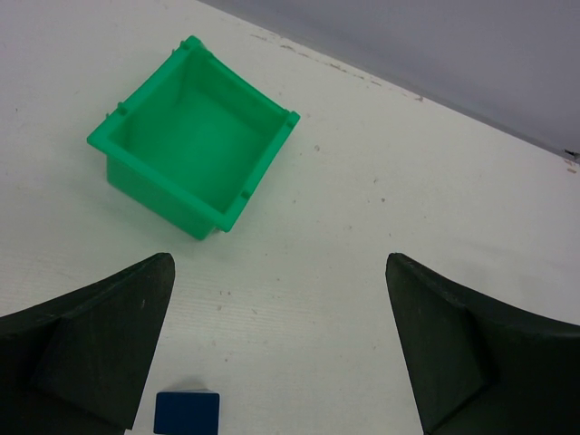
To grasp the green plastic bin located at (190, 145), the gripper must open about 4.7 in.
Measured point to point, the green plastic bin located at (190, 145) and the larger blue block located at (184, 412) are 9.8 in apart.
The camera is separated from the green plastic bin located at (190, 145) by 14.5 in.
